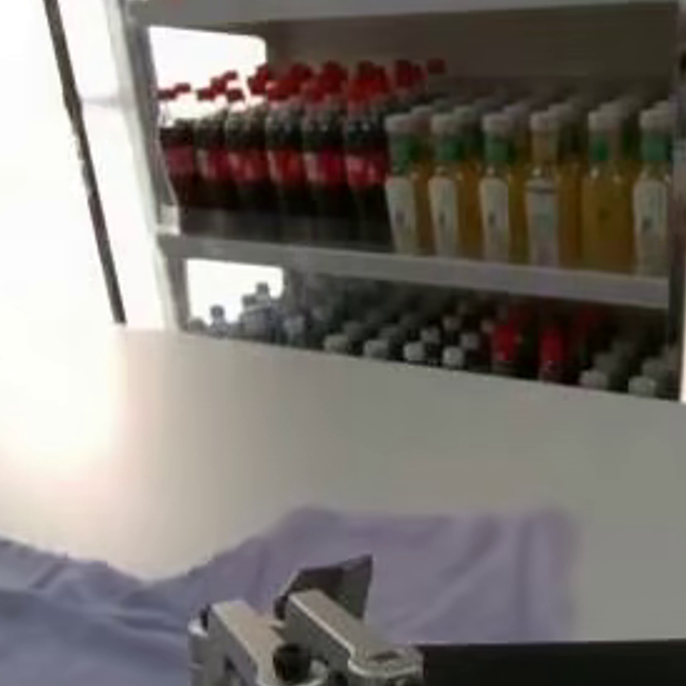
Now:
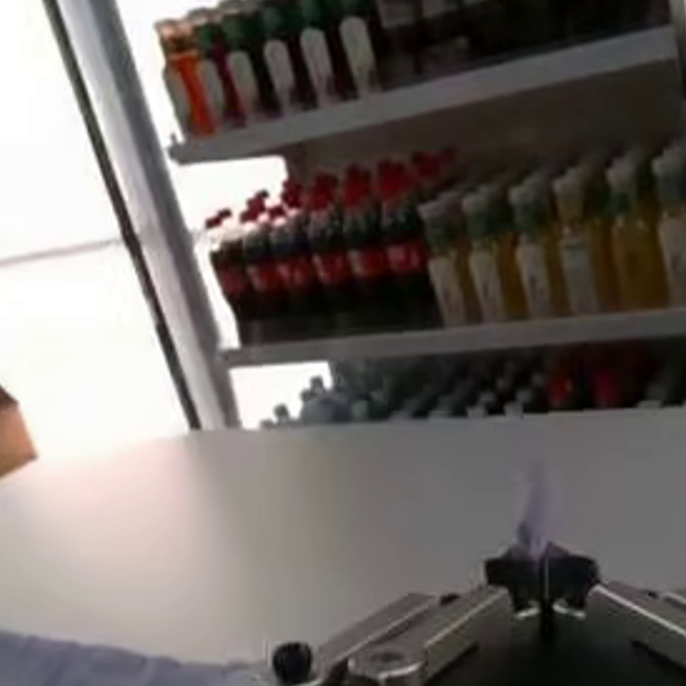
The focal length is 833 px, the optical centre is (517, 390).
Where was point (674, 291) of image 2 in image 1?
[640, 259]
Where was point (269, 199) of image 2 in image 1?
[235, 80]
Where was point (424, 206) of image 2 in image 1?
[392, 117]
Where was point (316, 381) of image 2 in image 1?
[262, 287]
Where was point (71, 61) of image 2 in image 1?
out of view
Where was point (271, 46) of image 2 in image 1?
out of view
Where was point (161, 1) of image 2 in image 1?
out of view
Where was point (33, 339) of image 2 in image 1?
out of view
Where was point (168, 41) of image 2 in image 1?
out of view
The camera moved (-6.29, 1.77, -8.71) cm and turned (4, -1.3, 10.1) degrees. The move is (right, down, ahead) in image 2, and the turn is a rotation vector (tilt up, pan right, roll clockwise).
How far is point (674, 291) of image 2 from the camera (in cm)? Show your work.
In image 1: (640, 259)
Lens distortion: small
Without the rotation = (640, 259) rotated by (-4, 1.3, -10.1) degrees = (638, 296)
Shift in x = 638 - 674 = -36 px
Pixels from centre = 638 - 517 = 121 px
Depth = (focal length * move right - pixels from centre * move ahead) / shift = (833 * (-6.29) - 121 * (-8.71)) / (-36) = (-5239.57 - (-1053.91)) / (-36) = -4185.66 / (-36) = 116.3 cm
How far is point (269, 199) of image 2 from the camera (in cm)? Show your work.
In image 1: (235, 80)
Lens distortion: small
Without the rotation = (235, 80) rotated by (-4, 1.3, -10.1) degrees = (218, 197)
Shift in x = 218 - 269 = -51 px
Pixels from centre = 218 - 517 = -299 px
Depth = (focal length * move right - pixels from centre * move ahead) / shift = (833 * (-6.29) - (-299) * (-8.71)) / (-51) = (-5239.57 - 2604.29) / (-51) = -7843.86 / (-51) = 153.8 cm
